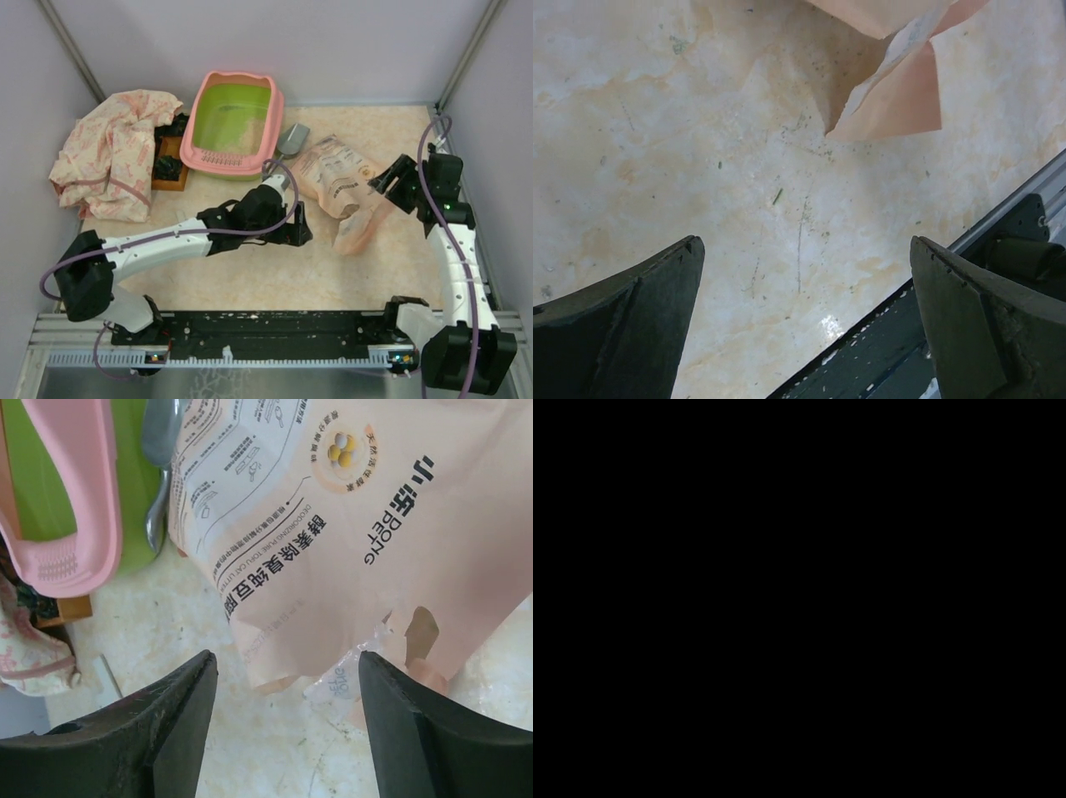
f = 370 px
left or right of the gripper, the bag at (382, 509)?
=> right
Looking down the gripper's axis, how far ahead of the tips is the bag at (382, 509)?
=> 10.3 cm
